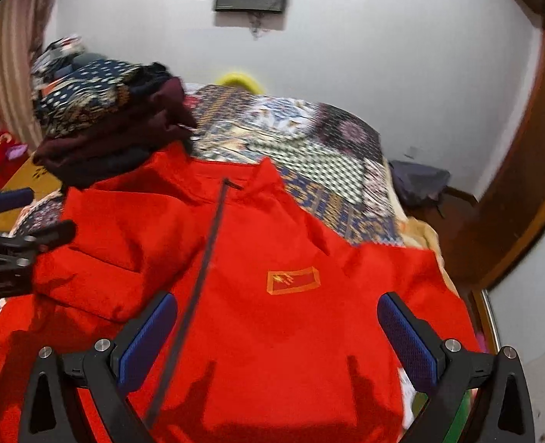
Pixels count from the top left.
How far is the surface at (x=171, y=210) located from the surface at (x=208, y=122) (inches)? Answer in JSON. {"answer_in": 15.5}
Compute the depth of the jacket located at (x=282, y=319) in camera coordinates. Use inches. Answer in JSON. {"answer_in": 8.6}
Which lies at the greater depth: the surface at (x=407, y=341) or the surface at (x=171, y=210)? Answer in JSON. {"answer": "surface at (x=171, y=210)"}
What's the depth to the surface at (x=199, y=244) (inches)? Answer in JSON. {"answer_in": 12.4}
